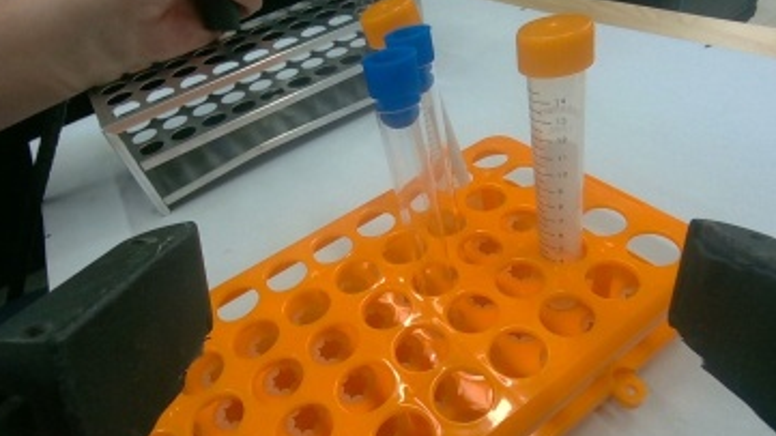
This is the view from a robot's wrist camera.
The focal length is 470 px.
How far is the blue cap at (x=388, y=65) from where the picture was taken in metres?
0.129 m
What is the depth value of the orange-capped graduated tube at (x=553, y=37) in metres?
0.123 m
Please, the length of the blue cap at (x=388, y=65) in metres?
0.022 m
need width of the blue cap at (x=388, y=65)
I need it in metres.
0.014 m
